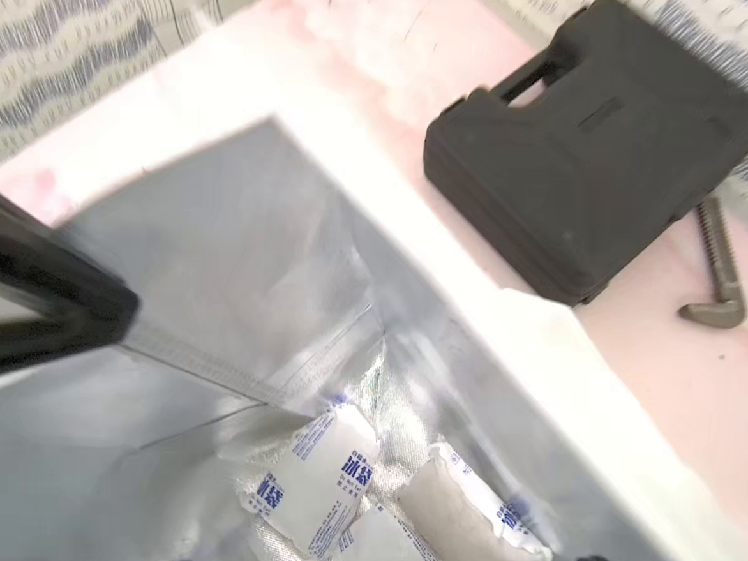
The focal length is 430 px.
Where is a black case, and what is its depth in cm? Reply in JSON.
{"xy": [571, 175], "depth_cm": 34.0}
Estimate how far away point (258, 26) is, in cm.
49.5
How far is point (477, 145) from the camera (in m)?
0.353
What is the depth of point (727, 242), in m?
0.377
